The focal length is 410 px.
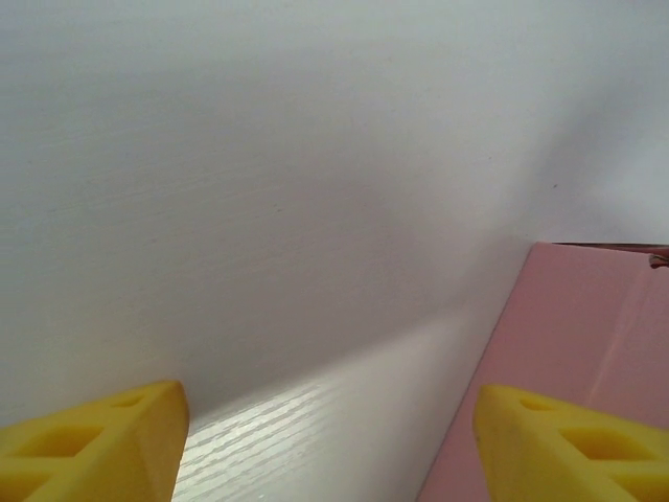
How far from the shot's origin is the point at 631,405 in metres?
0.094

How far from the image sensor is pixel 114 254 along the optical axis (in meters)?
0.087

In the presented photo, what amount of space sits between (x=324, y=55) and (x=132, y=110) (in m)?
0.047

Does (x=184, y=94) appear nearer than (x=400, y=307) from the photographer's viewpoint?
Yes

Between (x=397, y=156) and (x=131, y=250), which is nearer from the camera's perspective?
(x=131, y=250)

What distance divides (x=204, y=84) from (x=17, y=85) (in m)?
0.034

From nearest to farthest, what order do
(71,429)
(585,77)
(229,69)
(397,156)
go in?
(71,429) < (229,69) < (397,156) < (585,77)

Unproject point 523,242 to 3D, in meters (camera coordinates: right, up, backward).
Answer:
(0.065, 0.003, -0.138)

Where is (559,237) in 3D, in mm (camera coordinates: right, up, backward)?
(82, 5, -146)

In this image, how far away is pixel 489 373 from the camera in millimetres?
132

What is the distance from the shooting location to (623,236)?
6.36 inches

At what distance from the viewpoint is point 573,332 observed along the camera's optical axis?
4.38 inches

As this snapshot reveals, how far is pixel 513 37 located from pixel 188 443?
14.7cm

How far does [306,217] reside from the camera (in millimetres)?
105

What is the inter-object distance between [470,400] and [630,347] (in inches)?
2.01

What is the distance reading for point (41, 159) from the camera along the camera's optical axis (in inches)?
3.13

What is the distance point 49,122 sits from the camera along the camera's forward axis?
0.079 meters

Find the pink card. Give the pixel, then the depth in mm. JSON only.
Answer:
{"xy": [585, 344], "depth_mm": 107}
